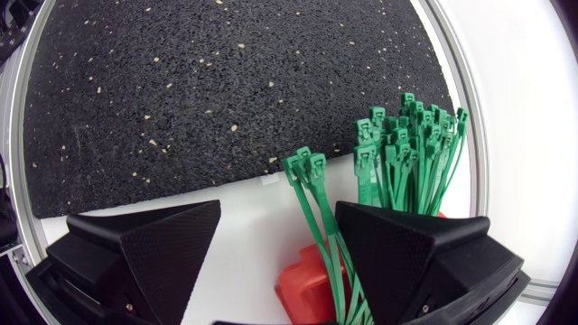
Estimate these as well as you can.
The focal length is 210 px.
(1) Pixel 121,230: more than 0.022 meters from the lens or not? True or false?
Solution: True
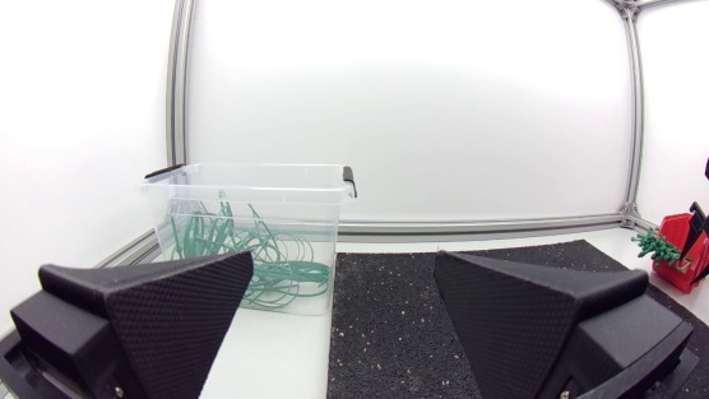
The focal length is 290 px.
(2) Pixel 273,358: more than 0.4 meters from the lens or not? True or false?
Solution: False
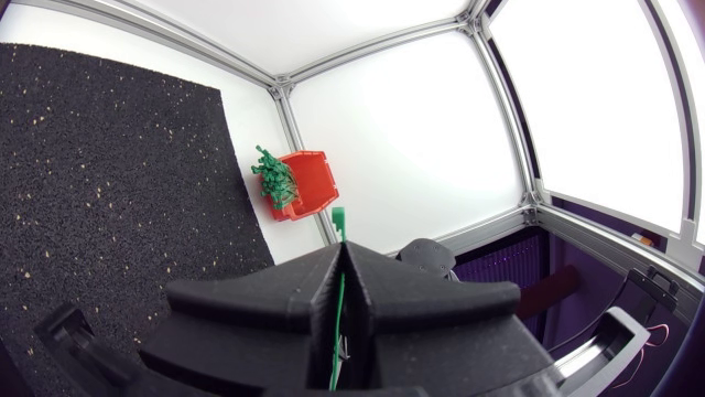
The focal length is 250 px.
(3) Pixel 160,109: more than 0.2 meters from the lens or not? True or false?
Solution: True
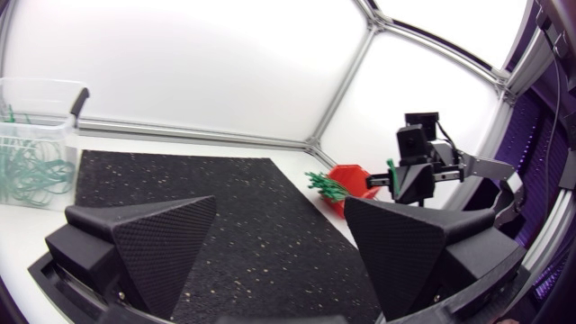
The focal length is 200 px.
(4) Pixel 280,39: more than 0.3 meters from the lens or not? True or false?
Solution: True
